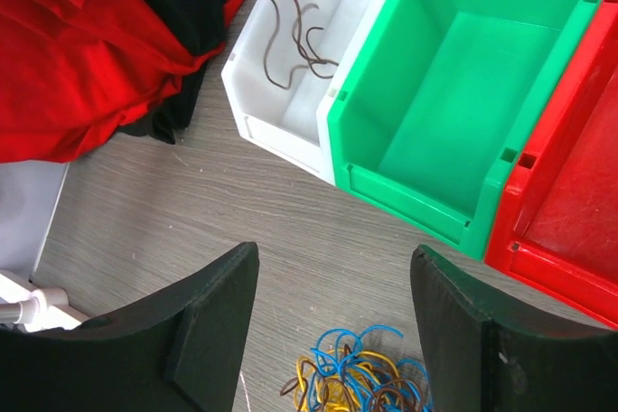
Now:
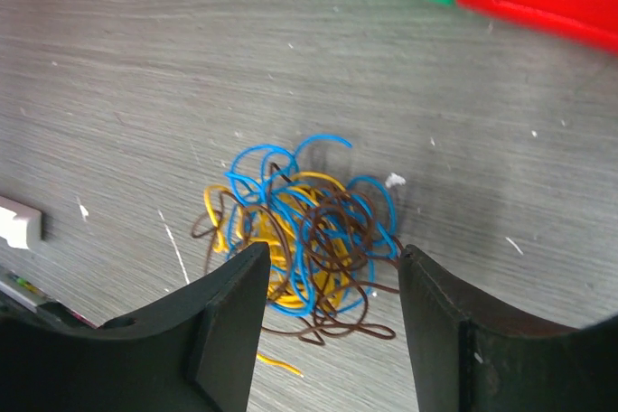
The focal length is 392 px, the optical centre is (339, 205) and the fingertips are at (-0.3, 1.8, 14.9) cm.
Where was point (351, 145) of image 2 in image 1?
[402, 334]
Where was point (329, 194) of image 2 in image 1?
[389, 378]
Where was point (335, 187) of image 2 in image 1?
[392, 369]
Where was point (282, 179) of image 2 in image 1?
[352, 358]
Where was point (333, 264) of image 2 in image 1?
out of view
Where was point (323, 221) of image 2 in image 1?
[383, 398]
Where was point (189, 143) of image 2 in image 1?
[271, 307]
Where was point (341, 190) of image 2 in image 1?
[396, 373]
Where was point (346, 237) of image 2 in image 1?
out of view
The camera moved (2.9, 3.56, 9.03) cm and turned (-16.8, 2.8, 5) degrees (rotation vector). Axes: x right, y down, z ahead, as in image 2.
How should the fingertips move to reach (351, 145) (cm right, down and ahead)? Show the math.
In image 1: (402, 334)
Lens distortion: small
Without the rotation = (402, 334) rotated by (16.8, -2.8, -5) degrees = (385, 210)
Disparity in y = 210 - 145 = 65 px
Pixels from centre = 210 - 205 = 5 px
Depth = (focal length · move down - pixels from centre · move ahead) / disparity = (392 · 3.56 - 5 · 9.03) / 65 = (1395.52 - 45.15) / 65 = 1350.37 / 65 = 20.8 cm
Right of the camera = (x - centre x) · depth / focal length = (351 - 339) · 20.8 / 392 = 0.6 cm
Down from the camera = (y - centre y) · depth / focal length = (145 - 205) · 20.8 / 392 = -3.2 cm
Offset = (right, down, depth) - fingertips = (0.6, -3.2, 20.8) - (-0.3, 1.8, 14.9) = (0.9, -5.0, 5.9) cm
Would closing now pinch that exact spot? no
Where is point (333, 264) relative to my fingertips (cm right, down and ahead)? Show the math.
In image 1: out of view, so can't triangulate
Depth ≈ 18.8 cm
Right of the camera = (x - centre x) · depth / focal length = (333 - 339) · 18.8 / 392 = -0.3 cm
Down from the camera = (y - centre y) · depth / focal length = (264 - 205) · 18.8 / 392 = 2.8 cm
Offset = (right, down, depth) - fingertips = (-0.3, 2.8, 18.8) - (-0.3, 1.8, 14.9) = (0.0, 1.0, 3.9) cm
Would closing now pinch that exact spot? no
